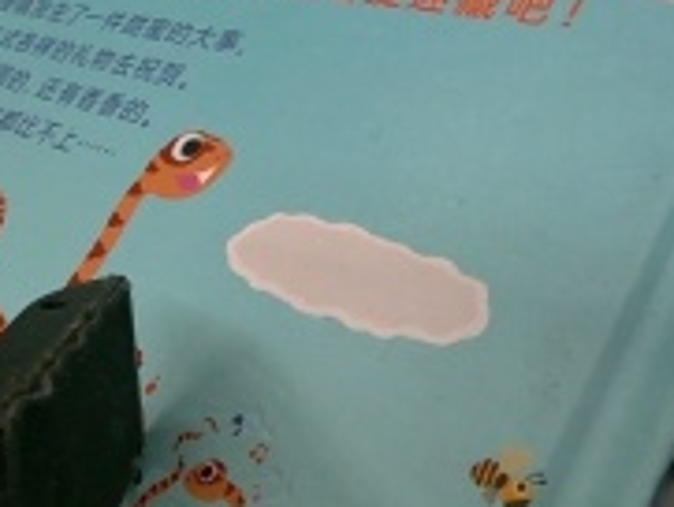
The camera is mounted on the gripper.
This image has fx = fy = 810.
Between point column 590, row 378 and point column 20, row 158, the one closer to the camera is point column 590, row 378.
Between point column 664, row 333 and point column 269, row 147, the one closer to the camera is point column 664, row 333.
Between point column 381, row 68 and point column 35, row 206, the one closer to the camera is point column 381, row 68.
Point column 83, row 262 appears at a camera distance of 11.3 cm.
